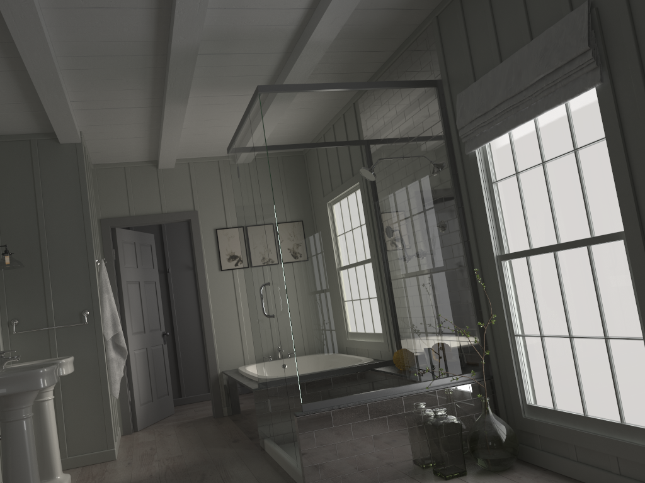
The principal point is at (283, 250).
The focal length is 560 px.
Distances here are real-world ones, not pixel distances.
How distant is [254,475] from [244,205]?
6.07 feet

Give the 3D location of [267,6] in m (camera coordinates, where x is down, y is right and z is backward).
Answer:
(-1.41, -0.09, -3.22)

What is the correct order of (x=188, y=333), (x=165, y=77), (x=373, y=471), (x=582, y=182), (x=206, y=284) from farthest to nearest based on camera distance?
(x=188, y=333) → (x=206, y=284) → (x=165, y=77) → (x=373, y=471) → (x=582, y=182)

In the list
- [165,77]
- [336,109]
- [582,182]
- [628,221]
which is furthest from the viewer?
[165,77]

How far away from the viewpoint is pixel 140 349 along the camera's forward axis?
5.91 meters

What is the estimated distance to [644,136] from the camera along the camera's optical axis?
2214mm

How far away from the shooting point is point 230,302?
598 centimetres

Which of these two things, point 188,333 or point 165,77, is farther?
point 188,333

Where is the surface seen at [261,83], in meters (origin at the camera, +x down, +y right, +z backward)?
(-1.29, -0.17, -4.33)

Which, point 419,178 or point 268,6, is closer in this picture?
point 268,6

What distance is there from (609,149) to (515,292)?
995mm

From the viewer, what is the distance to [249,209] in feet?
12.8

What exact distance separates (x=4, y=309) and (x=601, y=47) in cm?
439

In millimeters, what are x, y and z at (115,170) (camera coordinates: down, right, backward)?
(-838, -1767, -5858)

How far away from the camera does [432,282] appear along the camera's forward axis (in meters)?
3.41

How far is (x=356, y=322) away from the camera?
10.7 feet

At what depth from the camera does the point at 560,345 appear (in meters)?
2.82

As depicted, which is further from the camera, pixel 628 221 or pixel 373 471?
pixel 373 471

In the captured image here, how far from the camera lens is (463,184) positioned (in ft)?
11.3

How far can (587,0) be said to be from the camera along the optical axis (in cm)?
239

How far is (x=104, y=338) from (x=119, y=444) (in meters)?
1.03

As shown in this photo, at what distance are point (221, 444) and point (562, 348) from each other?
284 cm

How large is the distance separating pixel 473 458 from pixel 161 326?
164 inches
